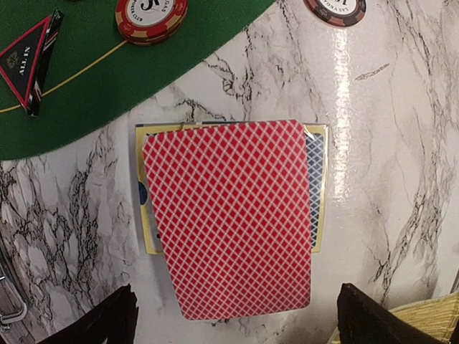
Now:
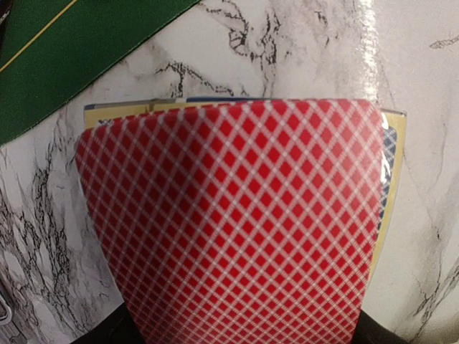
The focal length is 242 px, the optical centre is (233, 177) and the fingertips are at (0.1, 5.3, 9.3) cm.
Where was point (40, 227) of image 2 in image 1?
[73, 219]
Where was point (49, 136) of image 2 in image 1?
[91, 146]
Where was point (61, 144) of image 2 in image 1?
[101, 152]
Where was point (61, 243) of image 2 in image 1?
[92, 231]
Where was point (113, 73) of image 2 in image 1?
[146, 104]
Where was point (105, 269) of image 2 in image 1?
[130, 249]
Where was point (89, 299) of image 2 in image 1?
[110, 280]
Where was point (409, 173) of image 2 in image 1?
[345, 164]
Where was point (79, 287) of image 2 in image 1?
[103, 269]
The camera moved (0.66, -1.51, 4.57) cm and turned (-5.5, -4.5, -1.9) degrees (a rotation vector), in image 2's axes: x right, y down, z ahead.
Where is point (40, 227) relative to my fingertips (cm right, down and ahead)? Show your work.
Match in image 1: (73, 219)
Lens distortion: too large to triangulate
Estimated depth ≈ 9.7 cm
Right of the camera ≈ -10.2 cm
Down from the camera ≈ 2.7 cm
From the fingertips = (right, down, depth) - fingertips = (-10.2, 2.7, 9.7) - (0.1, 5.3, 9.3) = (-10.3, -2.6, 0.4) cm
Between the fingers? no
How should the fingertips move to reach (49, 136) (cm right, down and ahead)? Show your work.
Match in image 1: (91, 146)
Lens distortion: too large to triangulate
Estimated depth ≈ 8.2 cm
Right of the camera ≈ -8.0 cm
Down from the camera ≈ -1.7 cm
From the fingertips = (right, down, depth) - fingertips = (-8.0, -1.7, 8.2) - (0.1, 5.3, 9.3) = (-8.1, -7.0, -1.1) cm
Between the fingers? no
